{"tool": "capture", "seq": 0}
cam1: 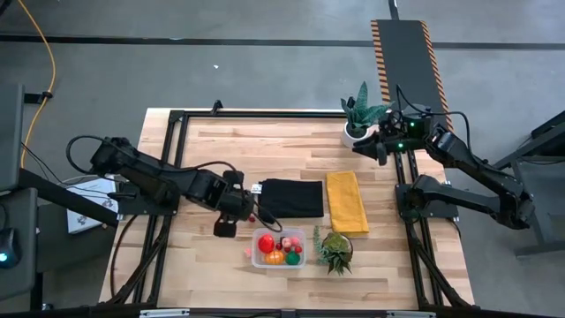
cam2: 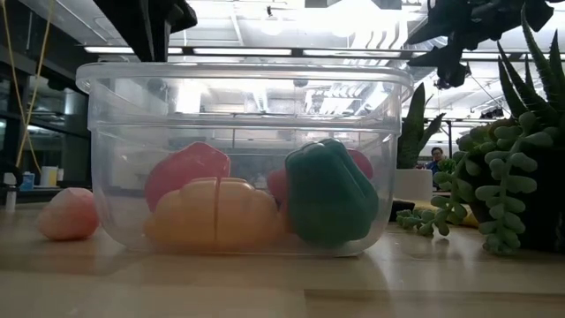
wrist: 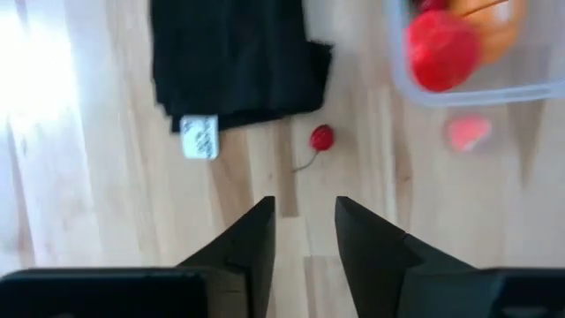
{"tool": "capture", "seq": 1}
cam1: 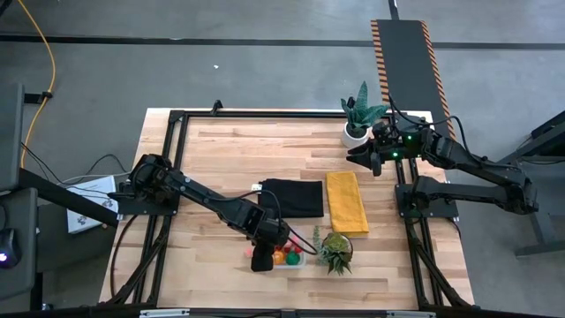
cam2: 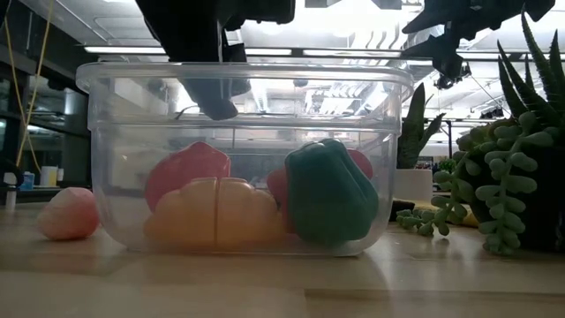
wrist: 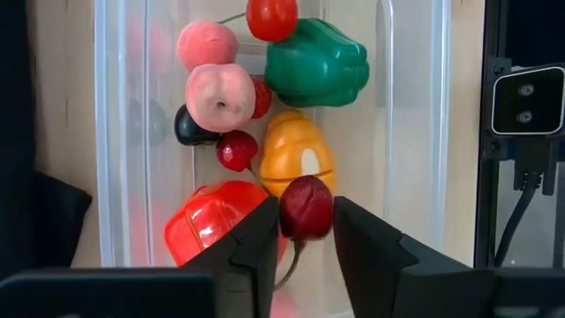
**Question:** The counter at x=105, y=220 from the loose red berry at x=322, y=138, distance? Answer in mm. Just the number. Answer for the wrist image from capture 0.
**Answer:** 243

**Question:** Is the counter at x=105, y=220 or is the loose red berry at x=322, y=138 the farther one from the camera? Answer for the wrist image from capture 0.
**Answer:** counter

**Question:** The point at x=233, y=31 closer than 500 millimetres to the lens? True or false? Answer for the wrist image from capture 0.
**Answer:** True

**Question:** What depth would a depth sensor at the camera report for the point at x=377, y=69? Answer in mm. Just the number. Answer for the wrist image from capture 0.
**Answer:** 246

